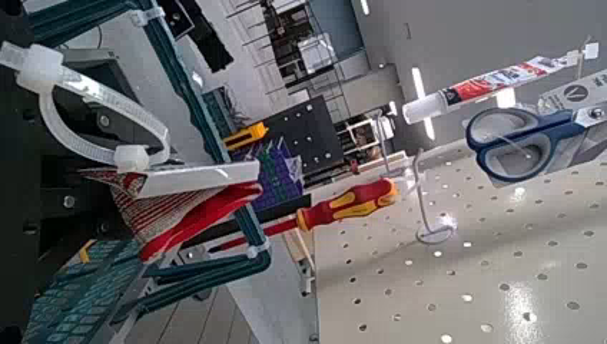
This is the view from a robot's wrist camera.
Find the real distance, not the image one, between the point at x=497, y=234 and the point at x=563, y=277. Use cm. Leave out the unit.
7
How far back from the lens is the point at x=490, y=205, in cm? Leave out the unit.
33
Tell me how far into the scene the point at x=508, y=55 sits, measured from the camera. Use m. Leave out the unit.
2.63
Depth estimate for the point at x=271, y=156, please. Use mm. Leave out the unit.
2578
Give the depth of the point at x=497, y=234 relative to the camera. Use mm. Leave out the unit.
295
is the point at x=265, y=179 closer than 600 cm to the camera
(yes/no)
yes
